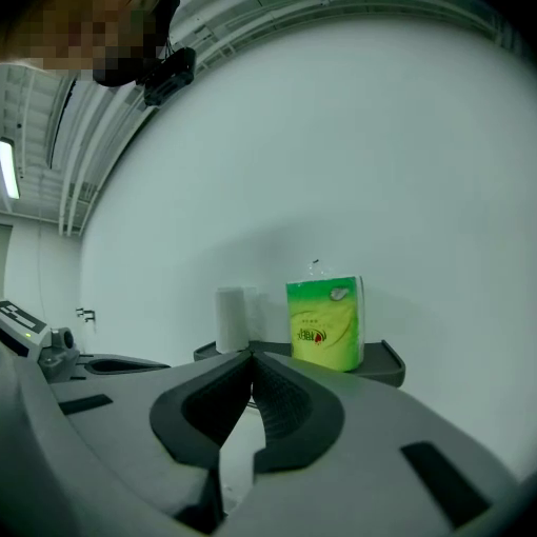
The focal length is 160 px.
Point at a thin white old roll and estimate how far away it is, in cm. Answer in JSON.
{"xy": [231, 313], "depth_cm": 23.5}
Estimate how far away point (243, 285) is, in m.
0.298
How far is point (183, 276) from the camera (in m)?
0.385
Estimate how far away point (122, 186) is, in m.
0.833
